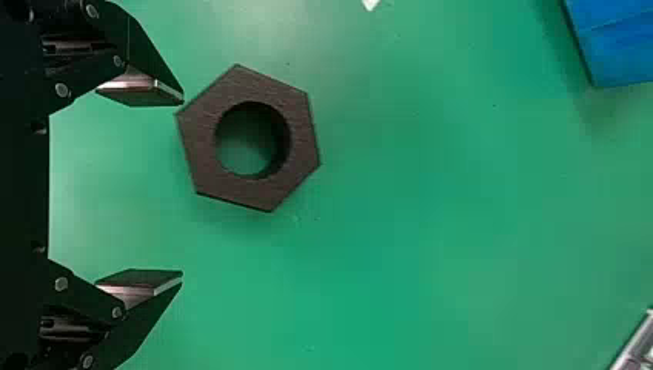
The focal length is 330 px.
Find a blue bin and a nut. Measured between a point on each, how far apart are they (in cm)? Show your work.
Blue bin: at (615, 39), depth ≈ 34.3 cm
Nut: at (302, 131), depth ≈ 23.4 cm
Gap across the image ≈ 33.7 cm
Depth gap = 34.3 - 23.4 = 10.9 cm
Distance = √(gap across the image² + depth gap²) = √(33.7² + 10.9²) = 35.4 cm
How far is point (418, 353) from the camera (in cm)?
34.9
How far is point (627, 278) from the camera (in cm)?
46.6
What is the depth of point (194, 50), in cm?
24.9
